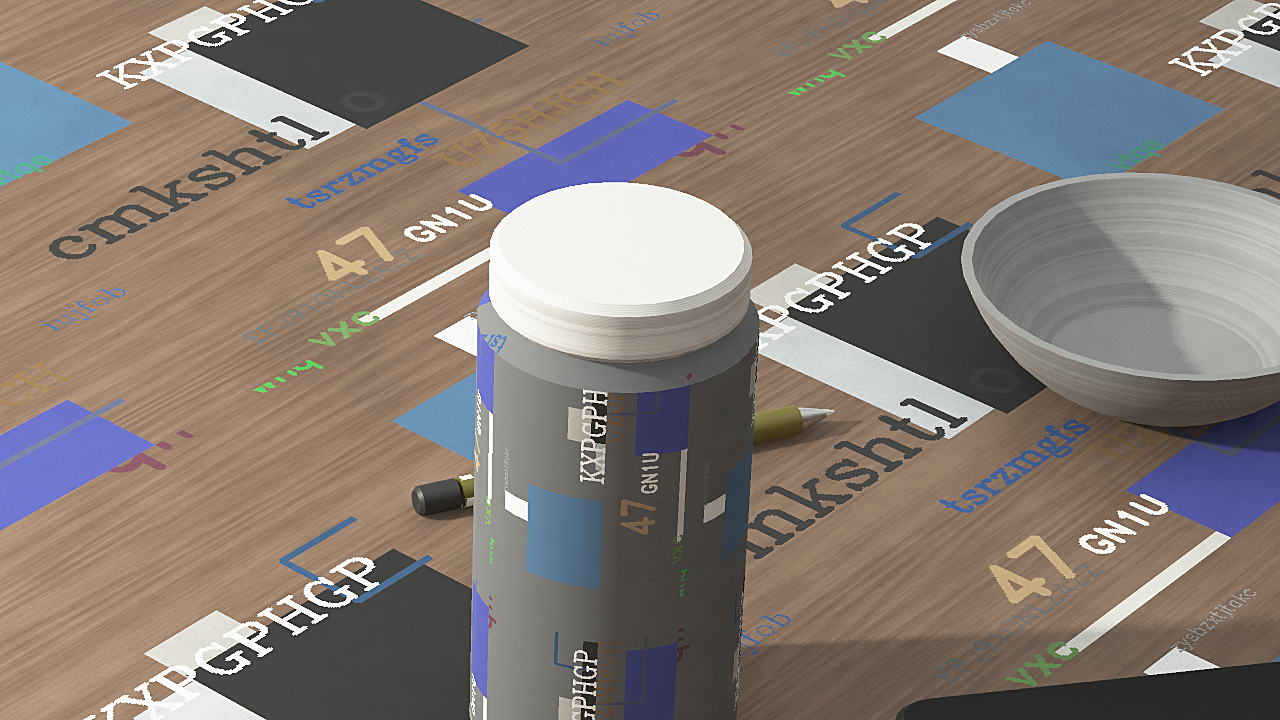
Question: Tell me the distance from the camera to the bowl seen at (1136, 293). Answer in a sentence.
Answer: The bowl seen at (1136, 293) has a depth from the camera of 1211 mm.

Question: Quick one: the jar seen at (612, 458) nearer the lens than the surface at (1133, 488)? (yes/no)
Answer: yes

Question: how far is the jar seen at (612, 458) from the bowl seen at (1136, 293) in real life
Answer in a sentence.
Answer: Measured point to point, the bowl seen at (1136, 293) and the jar seen at (612, 458) are 297 mm apart.

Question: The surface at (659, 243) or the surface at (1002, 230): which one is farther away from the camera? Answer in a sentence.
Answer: Between the surface at (659, 243) and the surface at (1002, 230), the object deeper in the scene is the surface at (1002, 230).

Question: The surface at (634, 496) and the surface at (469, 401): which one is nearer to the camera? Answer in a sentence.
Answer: Of the surface at (634, 496) and the surface at (469, 401), the one in front from the camera's view is the surface at (634, 496).

